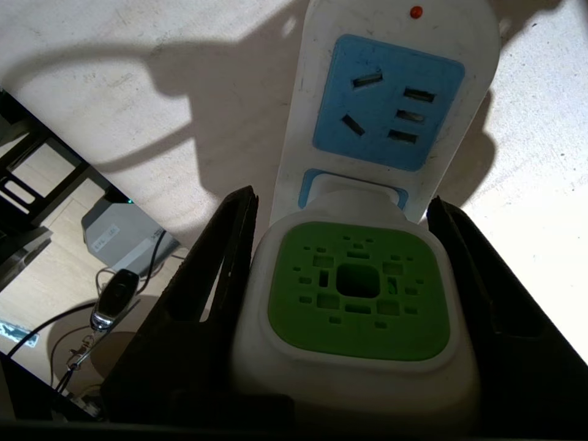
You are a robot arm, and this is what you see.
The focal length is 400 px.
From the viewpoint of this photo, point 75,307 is one hundred forty-three centimetres away.
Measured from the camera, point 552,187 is fifteen centimetres away.
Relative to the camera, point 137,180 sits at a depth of nineteen centimetres.
